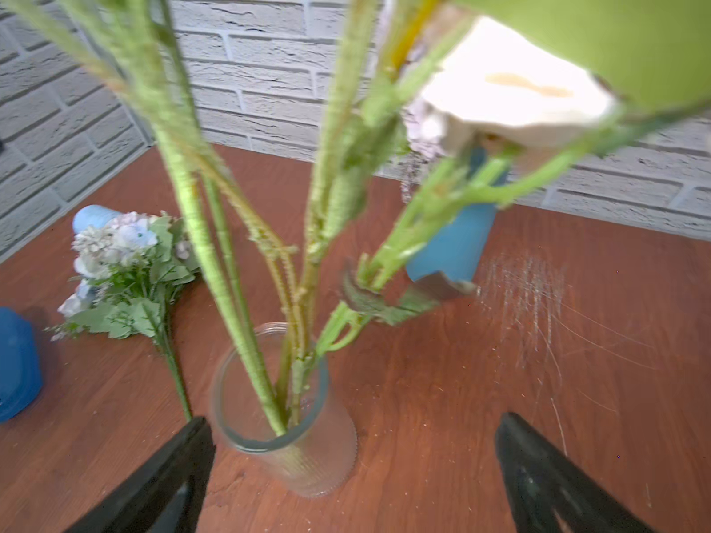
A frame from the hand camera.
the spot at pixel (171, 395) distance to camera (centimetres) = 36.3
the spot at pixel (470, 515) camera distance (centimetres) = 28.9
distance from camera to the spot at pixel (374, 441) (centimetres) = 32.7
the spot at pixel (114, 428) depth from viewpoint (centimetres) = 34.3
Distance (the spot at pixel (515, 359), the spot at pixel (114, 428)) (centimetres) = 47.8
